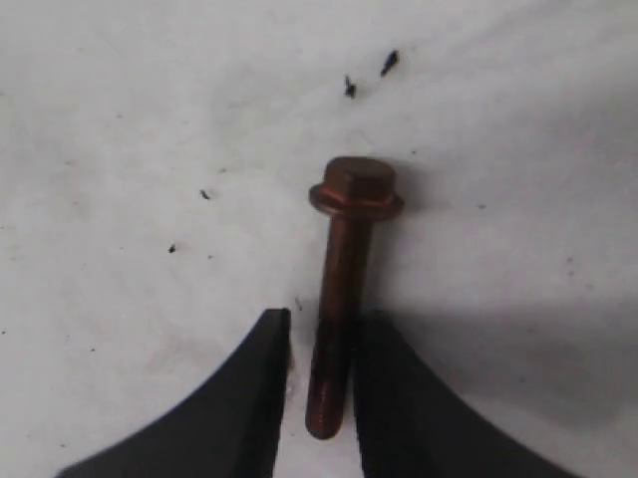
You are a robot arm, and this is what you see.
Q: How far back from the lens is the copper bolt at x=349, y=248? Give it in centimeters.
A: Its depth is about 10.4 centimeters.
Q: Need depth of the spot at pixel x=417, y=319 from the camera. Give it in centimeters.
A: 11.4 centimeters.
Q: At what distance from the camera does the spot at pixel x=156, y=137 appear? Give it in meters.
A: The depth is 0.132 meters.
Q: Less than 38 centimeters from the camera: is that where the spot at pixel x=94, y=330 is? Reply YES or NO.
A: YES
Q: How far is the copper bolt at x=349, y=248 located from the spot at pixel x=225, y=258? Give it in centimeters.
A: 4.3 centimeters or so.
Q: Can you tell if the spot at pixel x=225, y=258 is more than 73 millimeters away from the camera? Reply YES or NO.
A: YES
